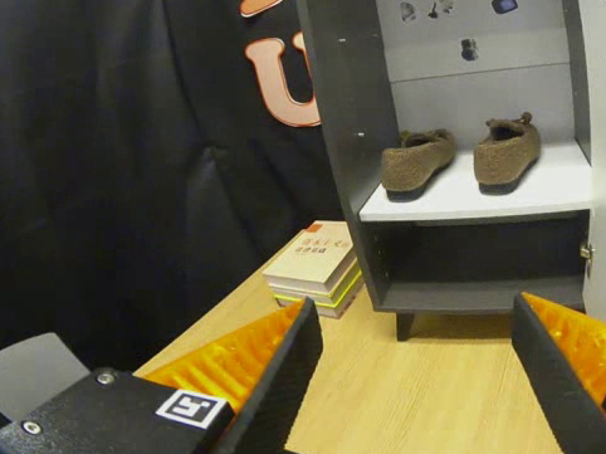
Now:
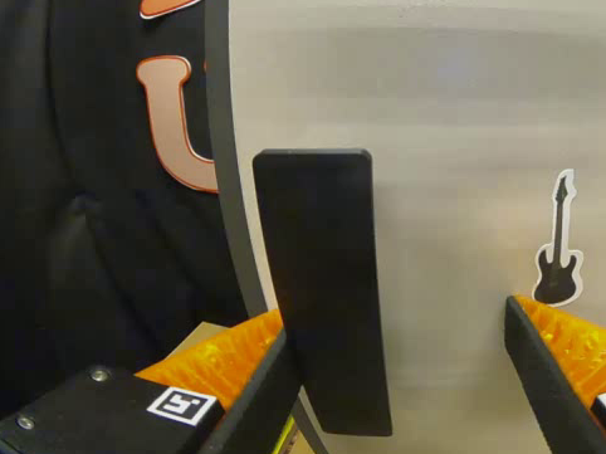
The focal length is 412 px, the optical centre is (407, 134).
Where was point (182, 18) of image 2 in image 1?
[272, 13]
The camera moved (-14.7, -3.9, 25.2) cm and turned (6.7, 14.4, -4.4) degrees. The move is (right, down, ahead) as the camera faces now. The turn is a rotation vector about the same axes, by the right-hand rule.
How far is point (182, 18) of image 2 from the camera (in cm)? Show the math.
In image 1: (272, 13)
Lens distortion: too large to triangulate
Depth ~ 62.0 cm
